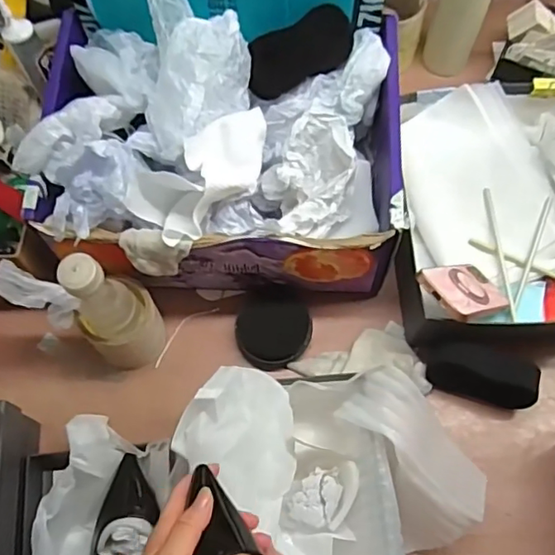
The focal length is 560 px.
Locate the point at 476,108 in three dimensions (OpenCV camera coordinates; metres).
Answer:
(0.248, -0.196, 0.748)

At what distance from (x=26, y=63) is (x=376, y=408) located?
598 mm

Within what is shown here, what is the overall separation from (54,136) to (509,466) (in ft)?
2.06

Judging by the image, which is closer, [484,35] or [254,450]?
[254,450]

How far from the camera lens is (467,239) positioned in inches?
29.18

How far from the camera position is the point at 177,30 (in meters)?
0.66

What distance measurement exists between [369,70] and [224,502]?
0.51 m

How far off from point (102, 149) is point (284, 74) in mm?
228

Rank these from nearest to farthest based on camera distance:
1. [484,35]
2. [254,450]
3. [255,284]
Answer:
[254,450]
[255,284]
[484,35]

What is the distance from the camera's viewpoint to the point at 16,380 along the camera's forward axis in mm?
692

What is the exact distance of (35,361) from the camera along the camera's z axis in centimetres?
70.5

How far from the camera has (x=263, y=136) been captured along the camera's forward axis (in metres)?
0.65

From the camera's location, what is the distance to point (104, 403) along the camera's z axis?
0.67 m

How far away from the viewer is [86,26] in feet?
2.52

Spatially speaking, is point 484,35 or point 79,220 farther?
point 484,35

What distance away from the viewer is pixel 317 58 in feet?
2.31

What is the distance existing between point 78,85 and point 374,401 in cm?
50.6

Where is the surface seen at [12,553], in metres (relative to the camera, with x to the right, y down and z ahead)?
(-0.275, 0.289, 0.538)

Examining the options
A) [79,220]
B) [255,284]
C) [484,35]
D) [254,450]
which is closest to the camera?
[254,450]

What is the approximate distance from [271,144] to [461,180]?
10.09 inches

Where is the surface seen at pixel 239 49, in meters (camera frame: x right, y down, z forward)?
(-0.040, -0.232, 0.665)

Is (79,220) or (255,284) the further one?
(255,284)

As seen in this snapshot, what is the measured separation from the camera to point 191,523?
36.6 cm
